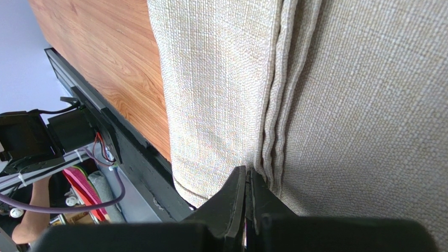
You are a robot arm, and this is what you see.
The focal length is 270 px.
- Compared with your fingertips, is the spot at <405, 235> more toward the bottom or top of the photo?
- The spot at <405, 235> is closer to the bottom edge than the fingertips.
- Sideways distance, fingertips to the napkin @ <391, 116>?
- Close to 4.4 cm to the right.
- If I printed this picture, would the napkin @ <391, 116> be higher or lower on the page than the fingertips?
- The napkin @ <391, 116> is higher in the picture.
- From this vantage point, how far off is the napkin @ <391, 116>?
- I'd say 8.1 cm.
